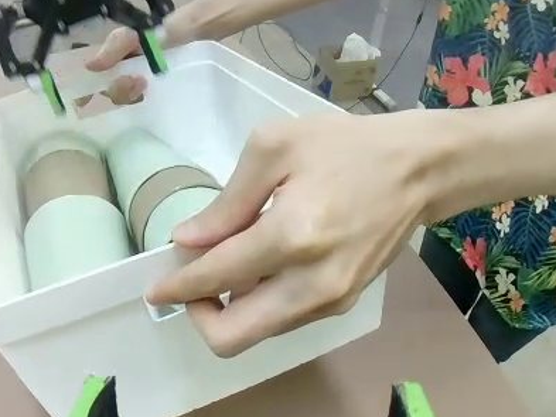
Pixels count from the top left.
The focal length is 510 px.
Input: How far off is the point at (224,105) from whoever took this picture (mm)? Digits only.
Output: 537
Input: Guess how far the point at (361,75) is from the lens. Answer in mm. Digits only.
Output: 2415
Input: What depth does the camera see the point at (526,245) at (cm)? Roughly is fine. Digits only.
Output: 56
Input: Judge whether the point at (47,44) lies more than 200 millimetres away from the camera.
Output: yes
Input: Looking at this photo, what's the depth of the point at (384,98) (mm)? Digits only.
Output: 2556
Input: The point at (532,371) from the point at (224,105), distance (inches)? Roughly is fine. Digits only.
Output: 60
